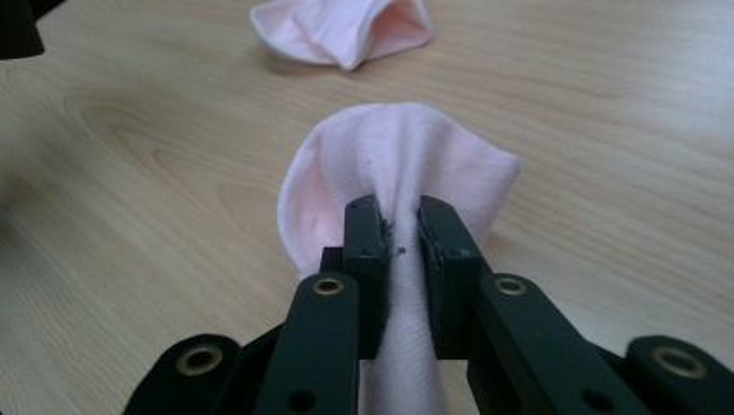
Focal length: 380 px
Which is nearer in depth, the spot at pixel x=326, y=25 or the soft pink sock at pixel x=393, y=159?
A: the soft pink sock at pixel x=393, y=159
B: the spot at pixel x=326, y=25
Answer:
A
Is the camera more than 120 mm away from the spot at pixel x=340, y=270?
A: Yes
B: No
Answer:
B
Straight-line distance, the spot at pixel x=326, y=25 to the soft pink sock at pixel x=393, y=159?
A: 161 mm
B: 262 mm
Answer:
A
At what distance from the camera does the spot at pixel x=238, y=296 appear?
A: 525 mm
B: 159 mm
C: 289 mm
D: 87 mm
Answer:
B
